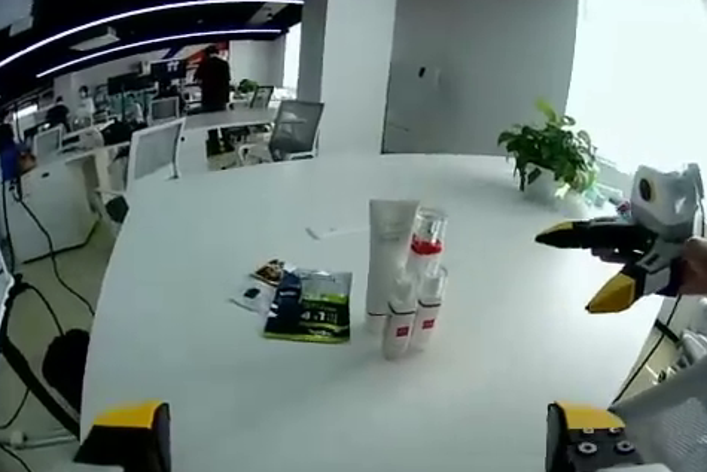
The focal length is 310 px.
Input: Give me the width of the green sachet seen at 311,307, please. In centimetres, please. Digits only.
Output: 11.9
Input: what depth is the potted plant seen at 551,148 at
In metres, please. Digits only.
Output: 0.868
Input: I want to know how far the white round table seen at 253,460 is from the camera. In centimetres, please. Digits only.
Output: 25.7
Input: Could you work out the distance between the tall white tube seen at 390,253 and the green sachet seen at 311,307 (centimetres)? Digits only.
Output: 15.9
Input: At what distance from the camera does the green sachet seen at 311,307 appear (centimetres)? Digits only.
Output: 45.2
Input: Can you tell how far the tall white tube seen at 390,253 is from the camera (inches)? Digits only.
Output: 14.1
